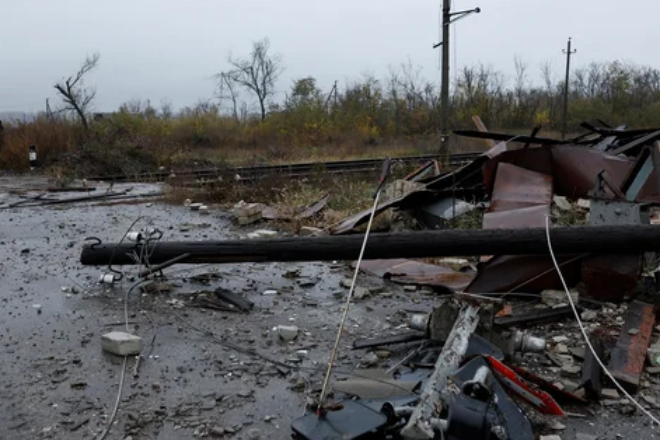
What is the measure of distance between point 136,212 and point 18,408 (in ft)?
26.6

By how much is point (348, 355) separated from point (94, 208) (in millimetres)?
9350

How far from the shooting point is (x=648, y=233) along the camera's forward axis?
14.9 feet

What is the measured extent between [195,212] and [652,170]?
25.9 feet

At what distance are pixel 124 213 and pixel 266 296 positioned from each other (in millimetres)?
6424

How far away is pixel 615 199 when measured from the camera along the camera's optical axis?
17.1ft

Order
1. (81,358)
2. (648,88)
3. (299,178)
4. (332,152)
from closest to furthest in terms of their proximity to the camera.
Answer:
(81,358) < (299,178) < (332,152) < (648,88)

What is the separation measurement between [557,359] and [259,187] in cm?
928

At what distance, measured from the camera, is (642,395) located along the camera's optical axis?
135 inches

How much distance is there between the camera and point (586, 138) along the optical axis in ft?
34.3

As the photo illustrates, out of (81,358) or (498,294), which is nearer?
(81,358)

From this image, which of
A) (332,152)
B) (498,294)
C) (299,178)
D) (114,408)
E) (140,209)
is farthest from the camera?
(332,152)

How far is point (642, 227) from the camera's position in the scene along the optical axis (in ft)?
15.1

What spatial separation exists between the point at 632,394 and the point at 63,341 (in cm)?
406

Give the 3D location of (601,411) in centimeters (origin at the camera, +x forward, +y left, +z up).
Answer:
(330, -151, -107)

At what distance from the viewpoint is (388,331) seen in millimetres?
4776

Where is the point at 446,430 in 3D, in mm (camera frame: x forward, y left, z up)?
(2368, -457, -828)

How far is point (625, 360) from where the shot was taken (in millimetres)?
3729

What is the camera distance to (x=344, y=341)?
15.1ft

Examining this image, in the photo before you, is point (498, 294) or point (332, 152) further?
point (332, 152)

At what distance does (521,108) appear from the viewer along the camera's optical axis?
3744 centimetres

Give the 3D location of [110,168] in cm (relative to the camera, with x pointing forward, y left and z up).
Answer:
(2059, 719, 168)

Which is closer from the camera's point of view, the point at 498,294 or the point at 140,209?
the point at 498,294
